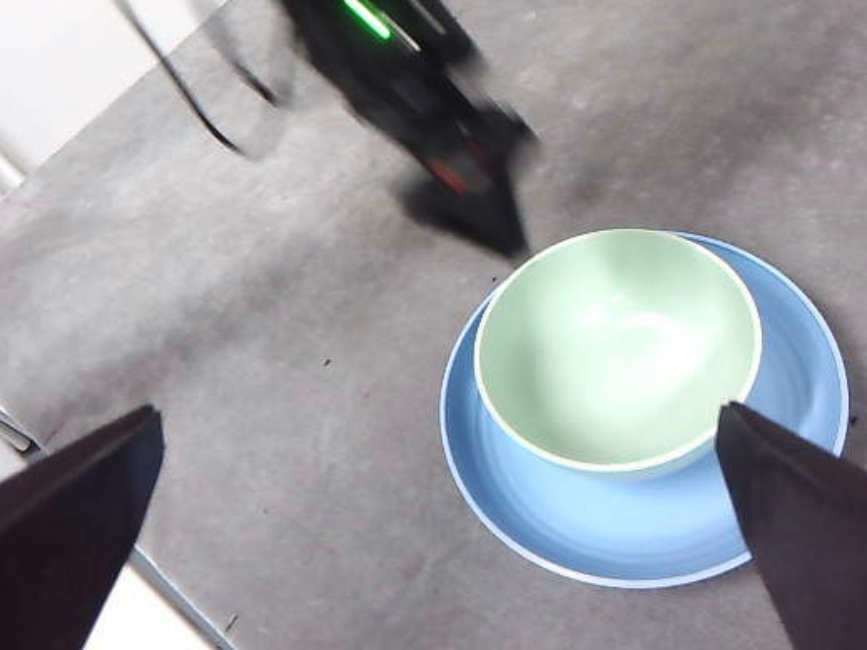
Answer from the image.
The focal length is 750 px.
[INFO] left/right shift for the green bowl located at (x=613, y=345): 10 centimetres right
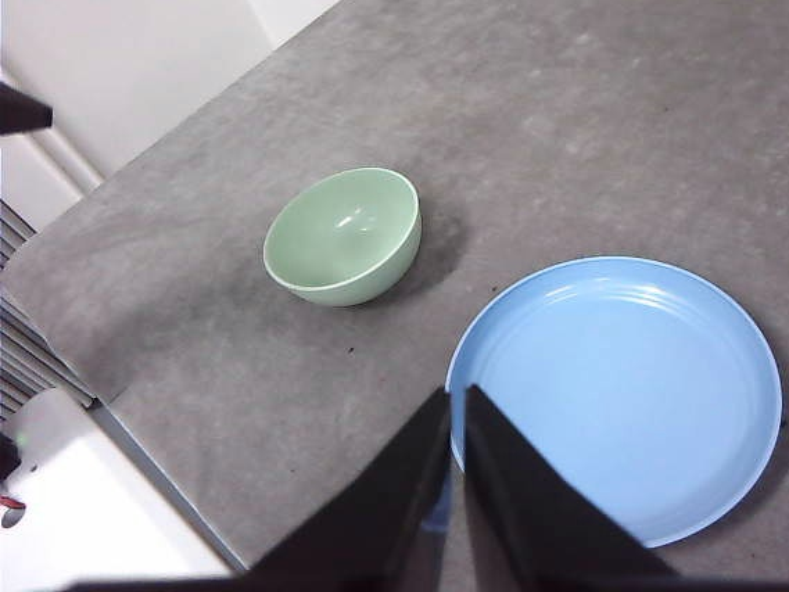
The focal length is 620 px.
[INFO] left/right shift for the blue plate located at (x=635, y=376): 12 centimetres right
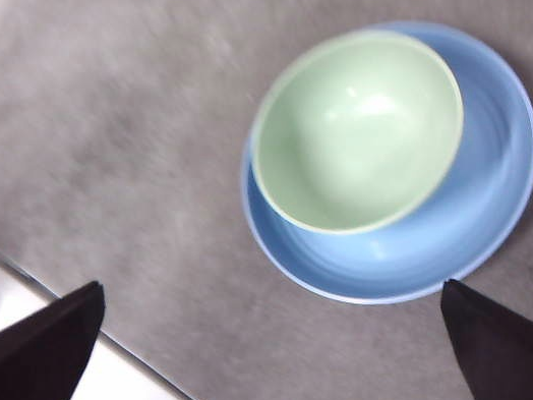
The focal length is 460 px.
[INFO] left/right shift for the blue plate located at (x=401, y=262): 8 centimetres right
